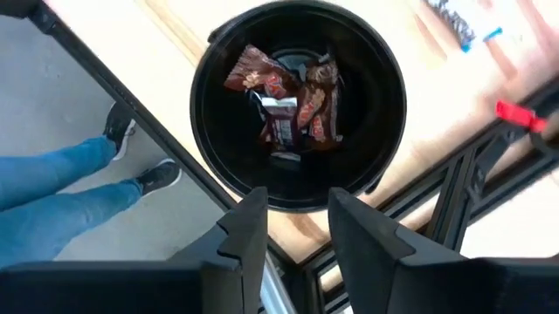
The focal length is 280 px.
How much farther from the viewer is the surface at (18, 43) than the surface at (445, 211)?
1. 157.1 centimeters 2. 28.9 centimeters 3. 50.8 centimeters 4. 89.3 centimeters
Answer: 4. 89.3 centimeters
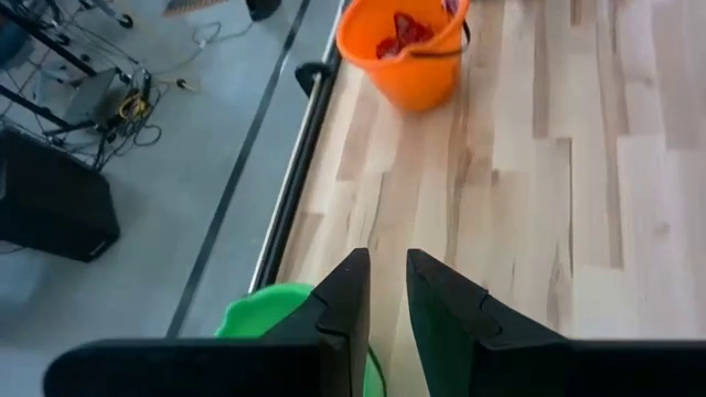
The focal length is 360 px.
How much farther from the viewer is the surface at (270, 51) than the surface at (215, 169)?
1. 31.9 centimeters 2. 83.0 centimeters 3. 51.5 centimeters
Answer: 1. 31.9 centimeters
